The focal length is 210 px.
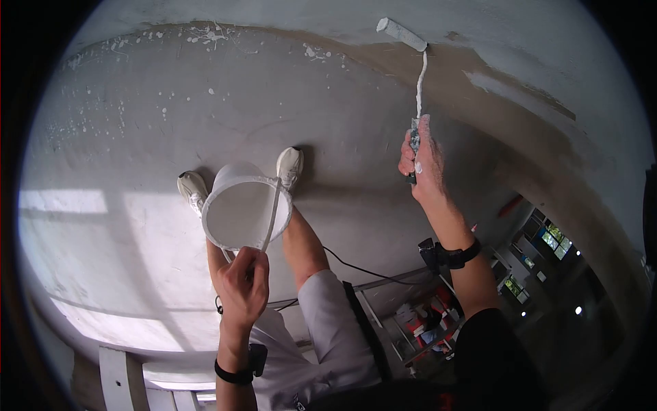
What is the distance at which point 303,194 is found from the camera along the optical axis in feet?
3.23

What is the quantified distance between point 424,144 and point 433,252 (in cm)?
19.3

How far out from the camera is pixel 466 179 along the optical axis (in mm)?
1758

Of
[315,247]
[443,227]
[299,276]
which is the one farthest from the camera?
[315,247]

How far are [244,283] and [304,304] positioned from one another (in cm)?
27.2

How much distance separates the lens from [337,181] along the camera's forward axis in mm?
1047

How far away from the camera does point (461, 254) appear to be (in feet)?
1.01

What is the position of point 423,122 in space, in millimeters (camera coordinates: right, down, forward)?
(135, -152, 295)

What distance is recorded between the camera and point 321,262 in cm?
58.4

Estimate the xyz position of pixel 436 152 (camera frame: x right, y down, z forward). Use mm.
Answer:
(149, -100, 289)

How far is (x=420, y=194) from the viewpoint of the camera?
32.3cm

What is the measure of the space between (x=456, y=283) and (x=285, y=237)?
51.0 cm

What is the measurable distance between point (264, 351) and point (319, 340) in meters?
0.17

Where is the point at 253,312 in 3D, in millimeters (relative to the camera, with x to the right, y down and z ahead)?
(-122, 133, 256)

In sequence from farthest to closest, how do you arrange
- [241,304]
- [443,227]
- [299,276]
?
[299,276] > [443,227] > [241,304]

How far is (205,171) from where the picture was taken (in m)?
0.70

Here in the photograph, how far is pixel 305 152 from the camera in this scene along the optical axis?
33.61 inches

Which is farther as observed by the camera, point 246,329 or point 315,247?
point 315,247

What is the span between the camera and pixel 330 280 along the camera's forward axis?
1.689ft

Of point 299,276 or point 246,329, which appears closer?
point 246,329

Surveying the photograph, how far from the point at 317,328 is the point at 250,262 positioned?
0.903 ft

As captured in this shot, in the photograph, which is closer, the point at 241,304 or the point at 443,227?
the point at 241,304

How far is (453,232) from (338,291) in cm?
31.3
